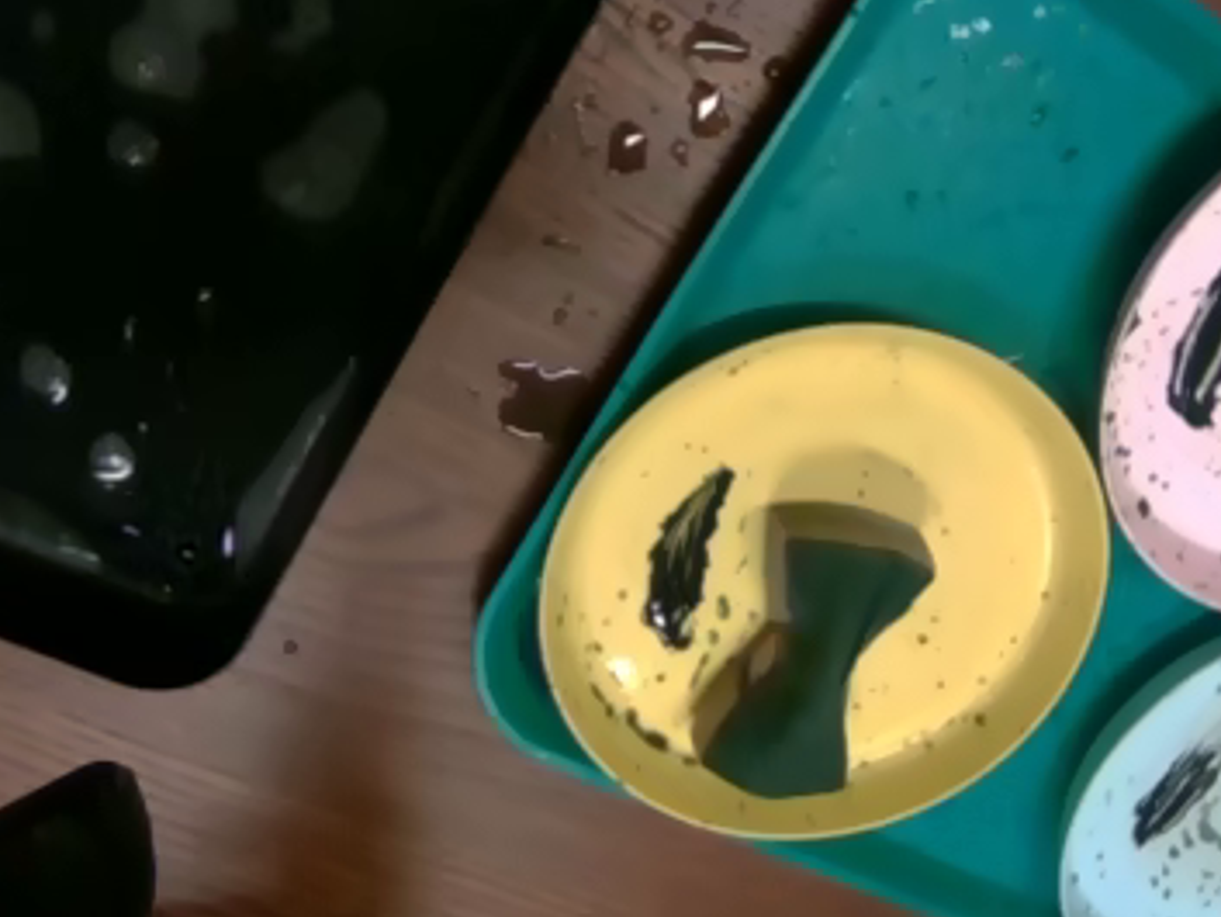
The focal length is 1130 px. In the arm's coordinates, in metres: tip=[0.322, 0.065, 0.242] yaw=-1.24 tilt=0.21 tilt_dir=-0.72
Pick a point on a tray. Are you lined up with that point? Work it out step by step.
Tray: at (970, 119)
Spot straight below the gripper: (542, 250)
Gap right in the image ≈ 0.125 m
Gap up in the image ≈ 0.037 m
Image right, in the arm's axes = (cos(yaw), sin(yaw)) = (cos(-1.24), sin(-1.24)) = (0.325, -0.946)
Image up, in the arm's axes = (-sin(yaw), cos(yaw)) = (0.946, 0.325)
Move = gap right * image right + gap up * image up = 0.125 * (0.325, -0.946) + 0.037 * (0.946, 0.325) = (0.076, -0.106) m
Goal = tip + move = (0.322, 0.065) + (0.076, -0.106) = (0.398, -0.041) m
Distance to move = sqrt(0.076^2 + (-0.106)^2) = 0.130 m
Lined up (within 0.02 m)? 0.130 >= 0.02, so no
